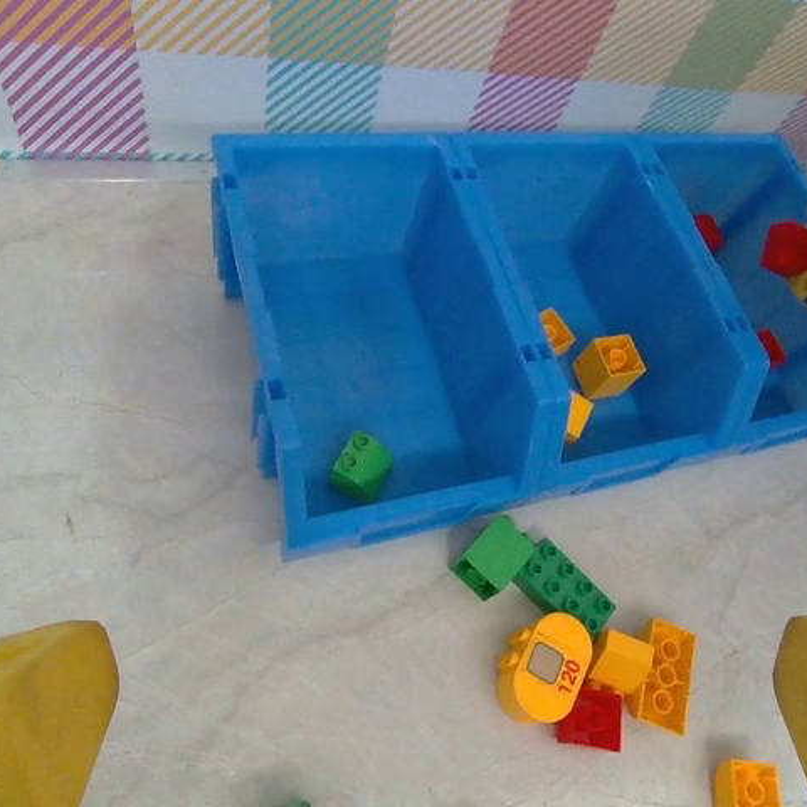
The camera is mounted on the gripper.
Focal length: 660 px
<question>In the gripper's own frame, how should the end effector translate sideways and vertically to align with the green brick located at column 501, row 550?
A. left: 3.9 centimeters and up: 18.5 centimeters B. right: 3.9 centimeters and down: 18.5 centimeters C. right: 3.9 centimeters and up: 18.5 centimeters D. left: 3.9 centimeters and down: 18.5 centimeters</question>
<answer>B</answer>
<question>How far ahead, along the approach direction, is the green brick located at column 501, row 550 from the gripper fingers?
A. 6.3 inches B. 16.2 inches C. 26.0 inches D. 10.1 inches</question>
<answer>D</answer>
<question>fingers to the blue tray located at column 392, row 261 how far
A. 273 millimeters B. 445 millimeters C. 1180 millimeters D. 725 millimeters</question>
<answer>B</answer>
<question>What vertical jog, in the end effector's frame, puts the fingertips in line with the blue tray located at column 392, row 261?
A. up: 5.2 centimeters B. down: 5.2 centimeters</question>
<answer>B</answer>
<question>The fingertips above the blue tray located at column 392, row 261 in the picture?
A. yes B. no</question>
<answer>B</answer>
